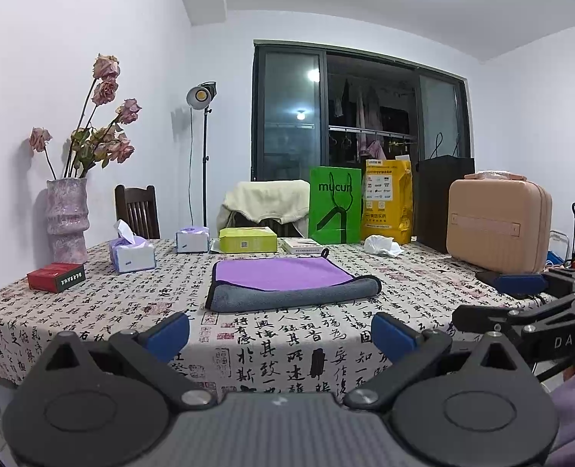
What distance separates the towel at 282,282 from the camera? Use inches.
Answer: approximately 21.6 in
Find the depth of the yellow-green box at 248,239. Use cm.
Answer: approximately 81.9 cm
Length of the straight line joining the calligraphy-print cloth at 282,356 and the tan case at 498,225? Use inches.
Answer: approximately 23.0 in
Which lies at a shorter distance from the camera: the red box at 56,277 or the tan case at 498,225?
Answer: the red box
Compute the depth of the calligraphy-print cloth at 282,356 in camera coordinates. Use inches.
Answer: approximately 12.8 in
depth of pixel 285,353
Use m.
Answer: approximately 0.325 m
